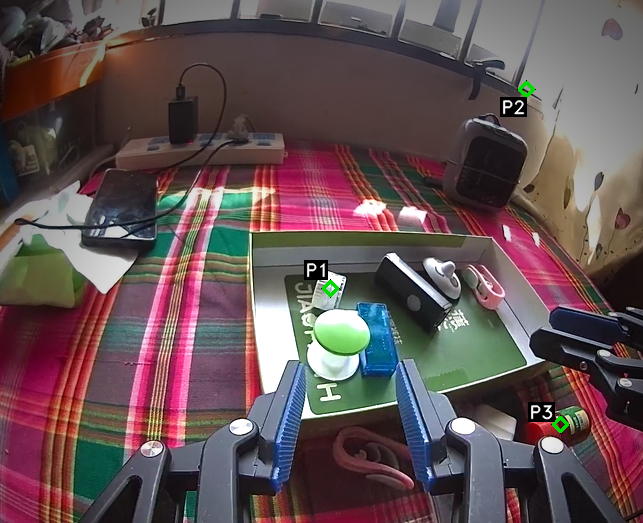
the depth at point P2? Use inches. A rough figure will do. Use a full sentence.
In camera coordinates, point P2 has a depth of 19 in.
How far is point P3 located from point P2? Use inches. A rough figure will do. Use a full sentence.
Point P3 and point P2 sit about 26 in from each other.
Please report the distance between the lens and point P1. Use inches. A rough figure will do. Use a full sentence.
From the viewpoint of this photo, point P1 is 8 in away.
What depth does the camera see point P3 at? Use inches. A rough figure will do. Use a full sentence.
The distance from the camera to point P3 is 5 in.
